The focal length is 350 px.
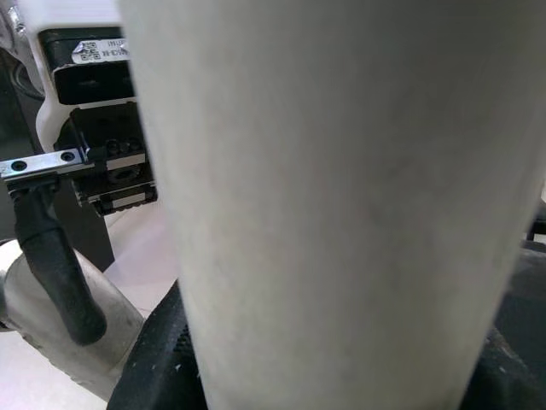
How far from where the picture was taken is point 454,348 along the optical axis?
0.205 feet

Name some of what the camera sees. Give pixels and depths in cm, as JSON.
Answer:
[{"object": "leg", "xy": [341, 213], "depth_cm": 5.0}]

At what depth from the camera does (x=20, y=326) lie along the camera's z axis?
258 mm

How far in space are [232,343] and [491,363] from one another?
5.1cm

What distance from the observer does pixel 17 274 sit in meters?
0.238

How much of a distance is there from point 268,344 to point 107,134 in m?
0.126

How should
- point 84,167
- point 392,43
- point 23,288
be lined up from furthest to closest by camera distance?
point 23,288, point 84,167, point 392,43

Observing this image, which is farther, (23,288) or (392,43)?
(23,288)

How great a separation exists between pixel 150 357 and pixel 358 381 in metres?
0.039

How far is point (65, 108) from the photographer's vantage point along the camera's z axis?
0.449ft

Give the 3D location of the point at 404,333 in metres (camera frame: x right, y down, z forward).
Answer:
(0.022, 0.022, 0.058)

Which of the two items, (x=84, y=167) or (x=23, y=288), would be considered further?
(x=23, y=288)

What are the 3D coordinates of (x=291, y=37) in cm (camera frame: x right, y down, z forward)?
(0.2, -2.2, 4.5)

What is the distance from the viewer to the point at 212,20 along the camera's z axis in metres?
0.047

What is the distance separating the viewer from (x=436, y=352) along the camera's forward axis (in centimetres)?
6.1

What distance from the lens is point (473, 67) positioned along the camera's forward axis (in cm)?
4.6

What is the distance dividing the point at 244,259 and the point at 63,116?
127 millimetres

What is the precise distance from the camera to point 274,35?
4.5 cm
